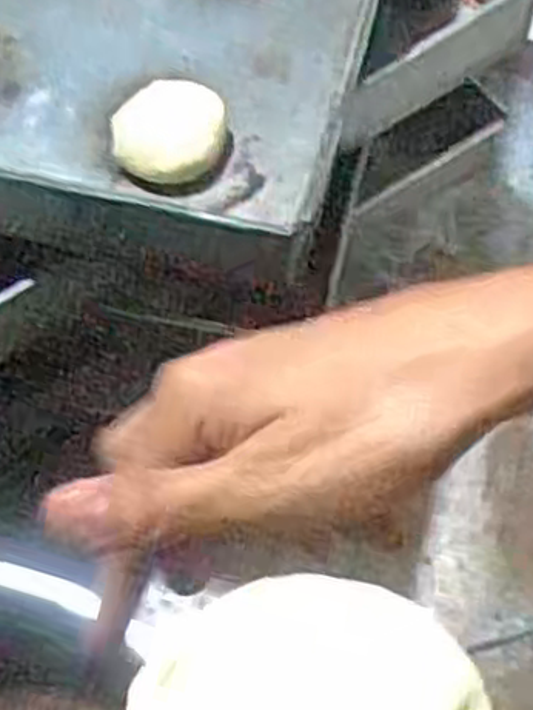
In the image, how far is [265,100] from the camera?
1.915 ft

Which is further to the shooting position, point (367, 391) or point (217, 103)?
point (217, 103)

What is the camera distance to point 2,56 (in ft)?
1.973

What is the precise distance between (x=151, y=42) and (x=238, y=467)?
1.231ft

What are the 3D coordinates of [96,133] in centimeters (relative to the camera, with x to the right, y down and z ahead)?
(-9.0, -11.7, 57.2)

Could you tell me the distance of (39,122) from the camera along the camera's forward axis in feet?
1.904

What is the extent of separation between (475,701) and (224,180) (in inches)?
13.59

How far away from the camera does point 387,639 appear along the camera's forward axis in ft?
0.870

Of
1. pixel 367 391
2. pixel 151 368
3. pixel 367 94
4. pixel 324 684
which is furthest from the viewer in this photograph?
pixel 367 94

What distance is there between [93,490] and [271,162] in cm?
29.7

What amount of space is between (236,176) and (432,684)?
13.51 inches

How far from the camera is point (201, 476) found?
0.983ft

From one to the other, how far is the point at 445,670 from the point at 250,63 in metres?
0.413

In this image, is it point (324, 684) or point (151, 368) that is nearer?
point (324, 684)

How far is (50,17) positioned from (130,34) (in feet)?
0.158

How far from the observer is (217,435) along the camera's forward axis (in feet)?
1.038

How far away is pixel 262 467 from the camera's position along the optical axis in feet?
0.982

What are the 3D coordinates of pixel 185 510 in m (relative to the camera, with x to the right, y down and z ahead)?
(-0.023, 0.044, 0.300)

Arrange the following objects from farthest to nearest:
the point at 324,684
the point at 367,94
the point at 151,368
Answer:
the point at 367,94 > the point at 151,368 > the point at 324,684

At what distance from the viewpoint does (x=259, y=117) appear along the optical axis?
57.4 centimetres

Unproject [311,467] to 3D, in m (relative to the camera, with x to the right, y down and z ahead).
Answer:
(0.013, 0.032, 0.299)

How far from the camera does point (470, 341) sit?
303 mm

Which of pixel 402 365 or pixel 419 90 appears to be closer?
pixel 402 365
